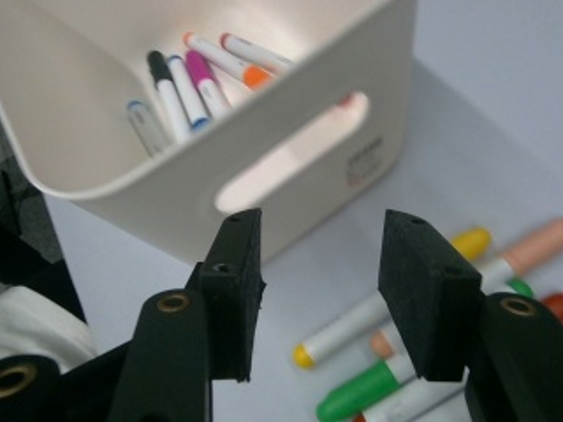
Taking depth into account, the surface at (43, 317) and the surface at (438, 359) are 416 millimeters apart.
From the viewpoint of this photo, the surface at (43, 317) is 382 millimeters away.
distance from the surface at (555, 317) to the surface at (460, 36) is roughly 298 millimeters
